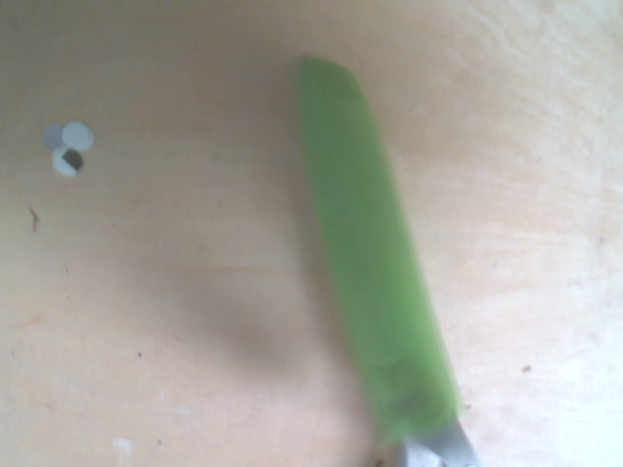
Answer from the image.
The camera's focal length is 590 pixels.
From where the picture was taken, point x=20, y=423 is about 0.19 meters away.
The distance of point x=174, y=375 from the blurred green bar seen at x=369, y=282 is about 0.07 meters.
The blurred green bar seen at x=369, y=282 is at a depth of 0.18 meters.
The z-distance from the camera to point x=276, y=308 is 0.18 meters.
